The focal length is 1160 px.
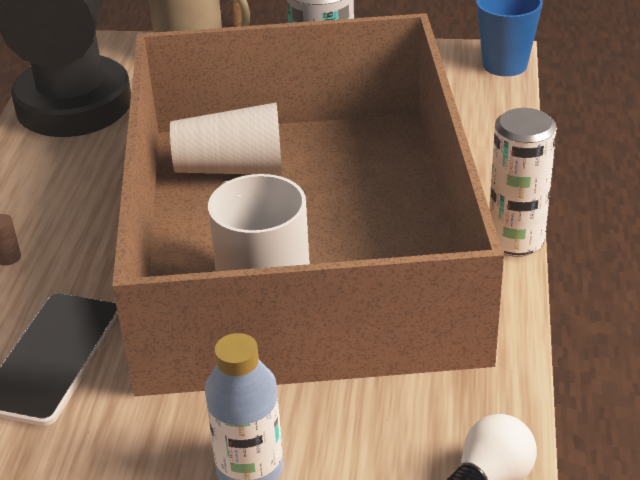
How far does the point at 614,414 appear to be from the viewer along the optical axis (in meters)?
1.757

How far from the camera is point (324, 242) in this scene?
3.613 feet

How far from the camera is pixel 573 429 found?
1.737 m

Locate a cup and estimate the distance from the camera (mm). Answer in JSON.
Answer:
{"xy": [507, 34], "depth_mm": 1290}

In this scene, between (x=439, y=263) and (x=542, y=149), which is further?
(x=542, y=149)

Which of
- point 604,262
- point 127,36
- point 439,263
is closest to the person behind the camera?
point 439,263

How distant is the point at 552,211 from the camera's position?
84.92 inches

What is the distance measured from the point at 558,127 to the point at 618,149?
136mm

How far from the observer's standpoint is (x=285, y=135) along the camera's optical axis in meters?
1.248

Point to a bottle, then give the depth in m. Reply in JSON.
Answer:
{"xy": [243, 412], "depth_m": 0.819}

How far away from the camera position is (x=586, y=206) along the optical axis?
85.23 inches

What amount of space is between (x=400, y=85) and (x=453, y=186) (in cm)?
21.9

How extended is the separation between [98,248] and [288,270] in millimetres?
293

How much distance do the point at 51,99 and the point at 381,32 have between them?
0.366m

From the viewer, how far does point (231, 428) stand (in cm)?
83.0

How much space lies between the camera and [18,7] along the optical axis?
1178mm

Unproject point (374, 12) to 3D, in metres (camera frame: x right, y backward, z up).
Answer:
(0.131, -2.800, 0.548)

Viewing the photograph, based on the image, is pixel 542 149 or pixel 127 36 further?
pixel 127 36

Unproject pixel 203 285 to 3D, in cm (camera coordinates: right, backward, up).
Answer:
(-8.9, -88.8, -3.5)
